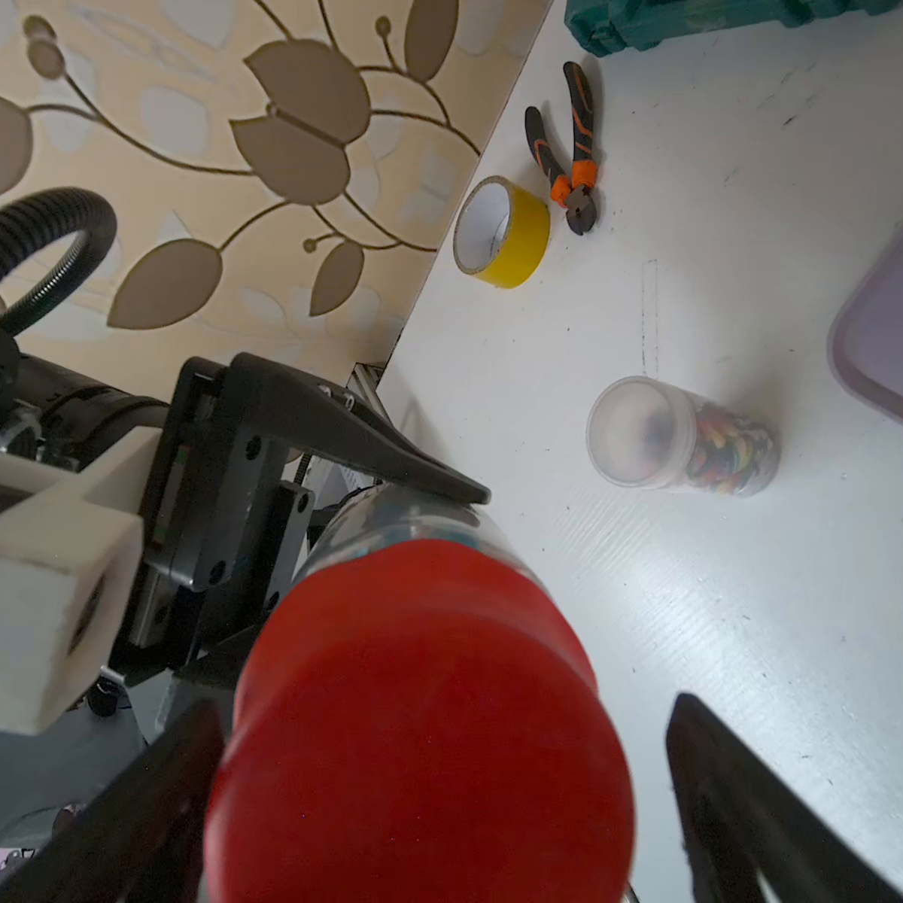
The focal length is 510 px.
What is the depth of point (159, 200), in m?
0.56
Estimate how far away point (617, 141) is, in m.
0.43
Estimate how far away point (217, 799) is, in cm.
6.6
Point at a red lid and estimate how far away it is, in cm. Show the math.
Pixel: (421, 773)
Edge pixels: (235, 721), (609, 721)
Apparent span = 609 - 235 = 374 px
Actual span ≈ 5.3 cm
Distance from the camera = focal length · actual span / apparent span = 510 · 5.3 / 374 = 7.2 cm
